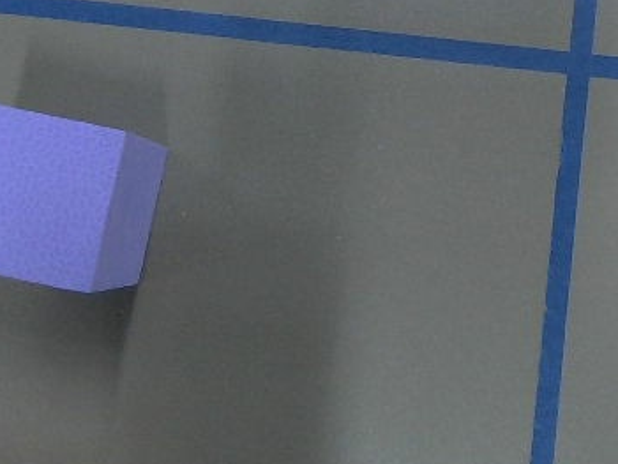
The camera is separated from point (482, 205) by 350mm.
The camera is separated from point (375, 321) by 355mm.
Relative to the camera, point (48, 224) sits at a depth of 304mm.
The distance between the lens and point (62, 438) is 365mm.
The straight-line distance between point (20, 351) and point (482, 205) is 209mm.
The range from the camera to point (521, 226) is 349mm.
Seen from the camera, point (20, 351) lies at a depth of 367mm.
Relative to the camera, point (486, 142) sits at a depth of 350mm.
